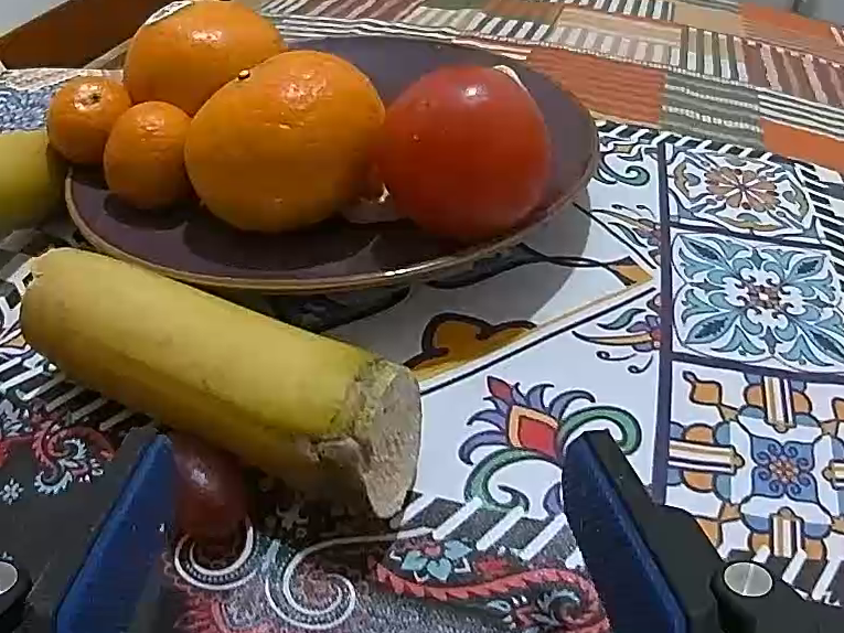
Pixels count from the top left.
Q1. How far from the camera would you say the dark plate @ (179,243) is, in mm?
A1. Close to 213 millimeters.

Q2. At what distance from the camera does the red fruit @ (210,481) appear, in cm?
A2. It's 13.8 centimeters away.

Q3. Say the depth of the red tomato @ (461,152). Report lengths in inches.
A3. 6.8 inches or so.

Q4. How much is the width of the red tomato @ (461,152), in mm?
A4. Something like 47 millimeters.

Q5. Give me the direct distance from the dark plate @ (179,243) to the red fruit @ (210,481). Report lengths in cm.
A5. Looks like 9.7 centimeters.

